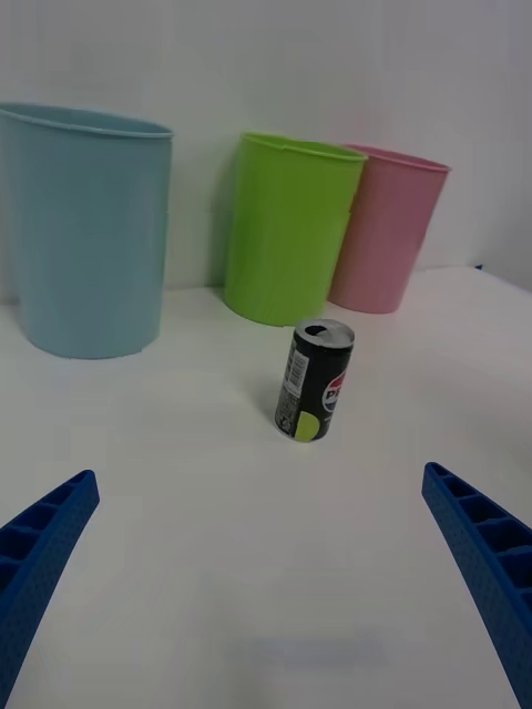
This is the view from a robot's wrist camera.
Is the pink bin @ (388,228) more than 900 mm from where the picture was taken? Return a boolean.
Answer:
False
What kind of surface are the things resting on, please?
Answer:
A smooth white surface
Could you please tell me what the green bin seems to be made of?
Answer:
The green bin seems to be made of plastic.
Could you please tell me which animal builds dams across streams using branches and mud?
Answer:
Beavers build dams across streams using branches and mud.
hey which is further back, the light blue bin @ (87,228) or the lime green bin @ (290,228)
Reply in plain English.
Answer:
The lime green bin.
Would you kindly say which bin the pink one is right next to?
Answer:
The pink bin is right next to the green bin.
